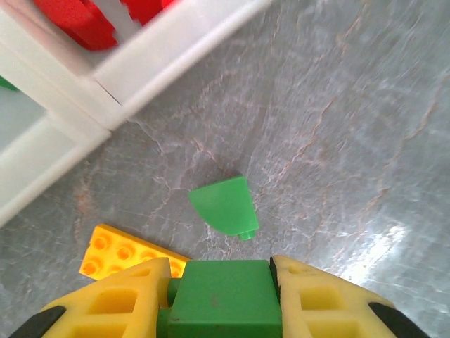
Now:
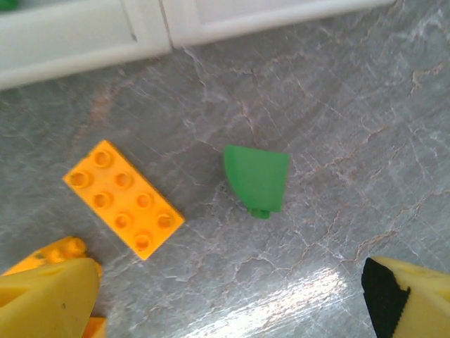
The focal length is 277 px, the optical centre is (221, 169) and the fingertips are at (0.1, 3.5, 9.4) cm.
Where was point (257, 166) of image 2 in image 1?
[222, 198]
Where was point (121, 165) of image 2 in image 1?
[118, 241]
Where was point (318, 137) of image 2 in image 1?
[275, 138]
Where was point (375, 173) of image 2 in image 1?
[343, 145]
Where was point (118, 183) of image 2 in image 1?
[122, 257]
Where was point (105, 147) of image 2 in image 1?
[100, 232]
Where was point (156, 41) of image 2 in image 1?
[93, 134]
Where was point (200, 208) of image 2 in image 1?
[201, 245]
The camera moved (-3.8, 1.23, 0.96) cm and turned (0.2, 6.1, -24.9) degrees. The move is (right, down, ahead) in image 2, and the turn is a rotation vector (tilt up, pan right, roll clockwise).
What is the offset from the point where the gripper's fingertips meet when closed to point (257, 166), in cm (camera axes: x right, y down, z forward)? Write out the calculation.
Match in image 1: (222, 198)
Lens distortion: small
Without the rotation = (222, 198) rotated by (-0.2, -6.1, 24.9) degrees = (181, 191)
Shift in x = 181 - 257 = -76 px
Pixels from centre = 181 - 221 = -40 px
Depth = (focal length * move right - pixels from centre * move ahead) / shift = (277 * (-3.8) - (-40) * 0.96) / (-76) = (-1052.6 - (-38.4)) / (-76) = -1014.2 / (-76) = 13.3 cm
Right of the camera = (x - centre x) * depth / focal length = (257 - 221) * 13.3 / 277 = 1.7 cm
Down from the camera = (y - centre y) * depth / focal length = (166 - 169) * 13.3 / 277 = -0.1 cm
Offset = (right, down, depth) - fingertips = (1.7, -0.1, 13.3) - (0.1, 3.5, 9.4) = (1.6, -3.6, 3.9) cm
Between the fingers? no
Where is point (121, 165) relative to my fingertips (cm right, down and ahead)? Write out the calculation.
Match in image 1: (118, 241)
Lens distortion: small
Without the rotation = (118, 241) rotated by (-0.2, -6.1, 24.9) degrees = (61, 187)
Shift in x = 61 - 121 = -60 px
Pixels from centre = 61 - 221 = -160 px
Depth = (focal length * move right - pixels from centre * move ahead) / shift = (277 * (-3.8) - (-160) * 0.96) / (-60) = (-1052.6 - (-153.6)) / (-60) = -899 / (-60) = 15.0 cm
Right of the camera = (x - centre x) * depth / focal length = (121 - 221) * 15.0 / 277 = -5.4 cm
Down from the camera = (y - centre y) * depth / focal length = (165 - 169) * 15.0 / 277 = -0.2 cm
Offset = (right, down, depth) - fingertips = (-5.4, -0.2, 15.0) - (0.1, 3.5, 9.4) = (-5.5, -3.7, 5.6) cm
Between the fingers? no
